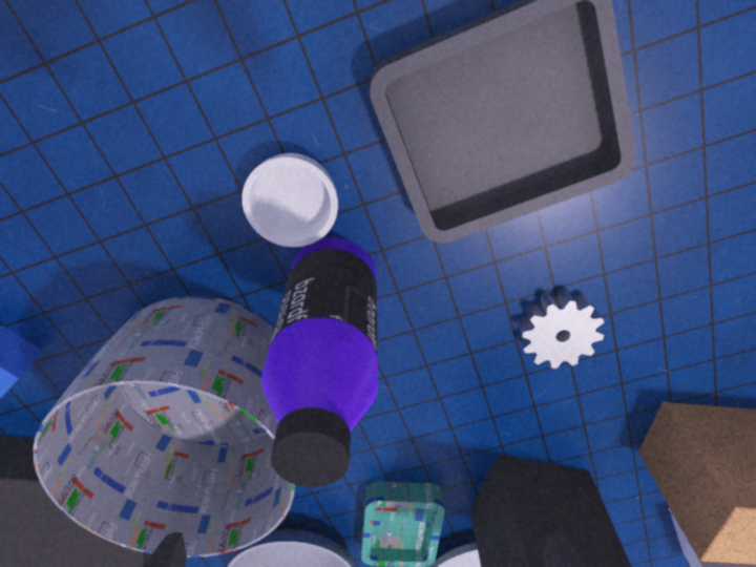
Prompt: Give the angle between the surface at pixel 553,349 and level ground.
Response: approximately 0 deg

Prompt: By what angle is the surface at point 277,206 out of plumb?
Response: approximately 90 deg

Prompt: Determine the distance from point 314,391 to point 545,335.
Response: approximately 17.8 centimetres

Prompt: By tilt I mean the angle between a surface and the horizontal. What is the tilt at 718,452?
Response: approximately 90 deg

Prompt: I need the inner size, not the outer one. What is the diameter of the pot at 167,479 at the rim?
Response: approximately 13.6 centimetres

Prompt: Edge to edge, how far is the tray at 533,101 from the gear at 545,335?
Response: approximately 6.8 centimetres

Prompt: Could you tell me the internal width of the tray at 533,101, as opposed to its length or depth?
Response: approximately 8.2 centimetres

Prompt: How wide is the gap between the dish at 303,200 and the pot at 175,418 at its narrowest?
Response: approximately 5.6 centimetres

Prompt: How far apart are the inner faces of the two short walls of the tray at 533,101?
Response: approximately 9.9 centimetres

